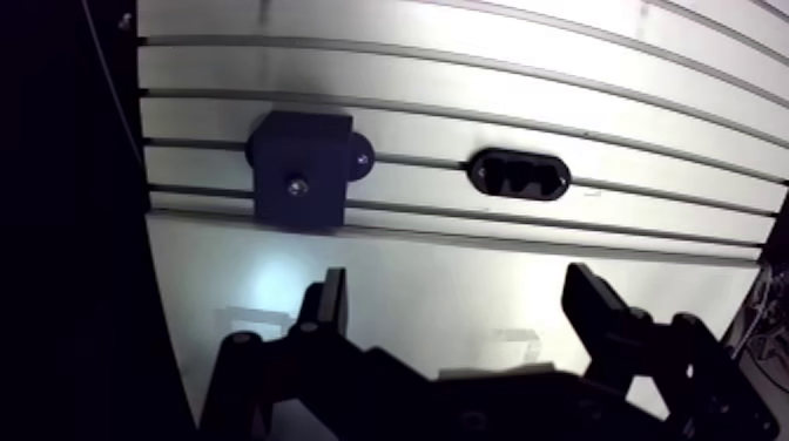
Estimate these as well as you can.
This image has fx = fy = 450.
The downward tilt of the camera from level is 63°.
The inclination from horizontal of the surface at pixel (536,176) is 35°.
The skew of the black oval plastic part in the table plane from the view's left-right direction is 0°.
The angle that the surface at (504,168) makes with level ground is 15°.
